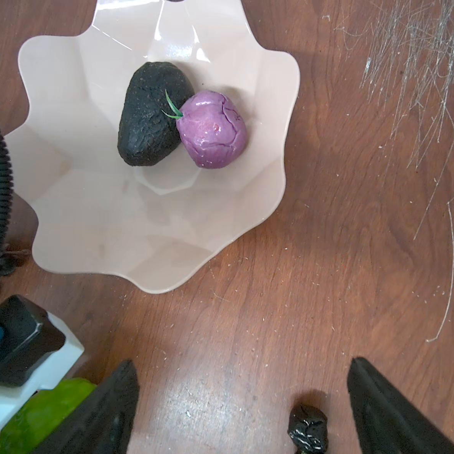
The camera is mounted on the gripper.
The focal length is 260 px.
Horizontal move in the image needed to bring the pale peach-cream scalloped fruit bowl at <87, 223> to the purple round fruit at <211, 128>: right.
The way the dark avocado at <152, 116> must go, vertically in the frame, to land at the pale peach-cream scalloped fruit bowl at <87, 223> is down.
the location of the dark avocado at <152, 116> relative to the purple round fruit at <211, 128>, in camera left/right, up/down, forward/back: 2 inches left, 1 inch up and 1 inch forward
